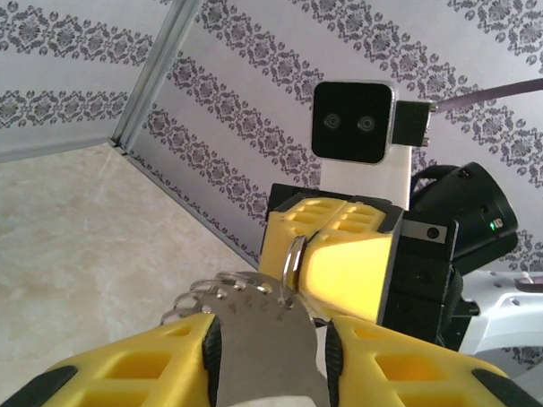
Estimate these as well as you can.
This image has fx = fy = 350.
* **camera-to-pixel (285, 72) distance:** 68.2 centimetres.
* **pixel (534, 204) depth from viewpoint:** 60.9 centimetres.
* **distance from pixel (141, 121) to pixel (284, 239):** 77.3 centimetres.
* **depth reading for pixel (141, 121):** 81.2 centimetres.
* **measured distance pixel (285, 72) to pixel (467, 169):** 50.5 centimetres.
